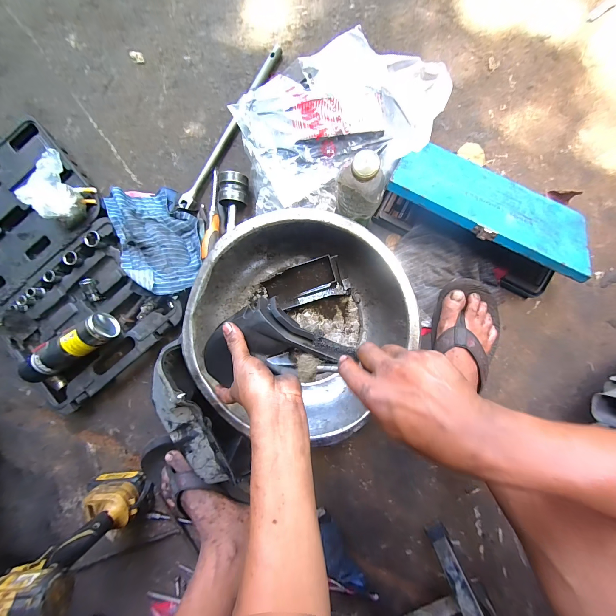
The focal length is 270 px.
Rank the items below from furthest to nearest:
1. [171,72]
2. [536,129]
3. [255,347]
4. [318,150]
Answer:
[171,72]
[536,129]
[318,150]
[255,347]

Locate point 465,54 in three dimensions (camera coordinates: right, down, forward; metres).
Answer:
(0.287, -0.463, 0.492)

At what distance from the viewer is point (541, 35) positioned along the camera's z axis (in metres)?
0.488

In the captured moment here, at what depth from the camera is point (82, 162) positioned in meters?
0.545

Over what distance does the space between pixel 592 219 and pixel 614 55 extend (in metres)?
0.294

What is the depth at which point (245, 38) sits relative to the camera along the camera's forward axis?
0.524 metres

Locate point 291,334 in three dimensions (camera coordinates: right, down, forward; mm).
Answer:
(-20, 32, 323)

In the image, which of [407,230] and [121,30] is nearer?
[407,230]

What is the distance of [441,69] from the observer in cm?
43.5

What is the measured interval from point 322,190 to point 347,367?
356 mm

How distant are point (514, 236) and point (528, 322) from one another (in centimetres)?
19.3

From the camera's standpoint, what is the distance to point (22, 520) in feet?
2.059

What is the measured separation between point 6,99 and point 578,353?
4.017 feet

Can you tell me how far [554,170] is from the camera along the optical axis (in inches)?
19.18

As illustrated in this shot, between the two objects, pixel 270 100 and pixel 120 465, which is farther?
pixel 120 465

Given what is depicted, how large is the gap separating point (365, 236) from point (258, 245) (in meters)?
0.181

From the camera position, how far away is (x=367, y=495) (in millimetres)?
520

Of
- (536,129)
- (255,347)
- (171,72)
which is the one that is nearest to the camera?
(255,347)

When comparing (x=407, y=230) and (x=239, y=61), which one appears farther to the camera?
(x=239, y=61)

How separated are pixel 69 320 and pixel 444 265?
27.59 inches

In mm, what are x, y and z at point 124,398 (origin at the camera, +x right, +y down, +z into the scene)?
(-377, 186, 554)

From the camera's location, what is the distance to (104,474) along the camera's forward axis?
1.863ft

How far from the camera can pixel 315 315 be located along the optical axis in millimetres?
512
